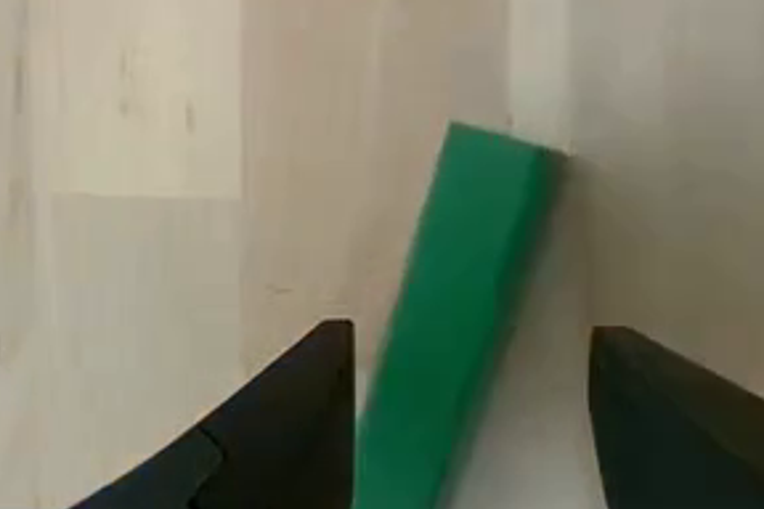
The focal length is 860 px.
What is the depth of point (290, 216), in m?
0.152
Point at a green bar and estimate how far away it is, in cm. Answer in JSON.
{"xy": [444, 377], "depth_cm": 12.0}
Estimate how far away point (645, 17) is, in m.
0.131
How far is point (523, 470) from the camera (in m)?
0.141
